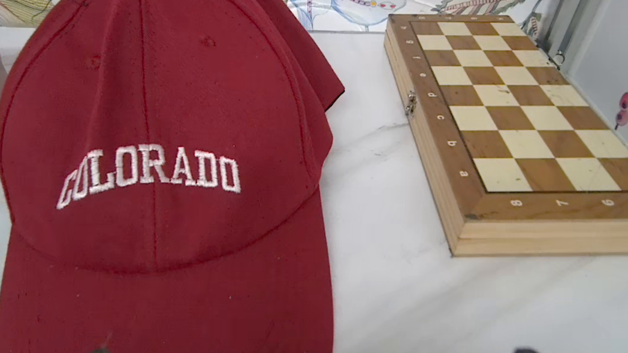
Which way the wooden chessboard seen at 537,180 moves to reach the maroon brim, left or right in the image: left.
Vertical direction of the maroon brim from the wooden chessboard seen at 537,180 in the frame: down
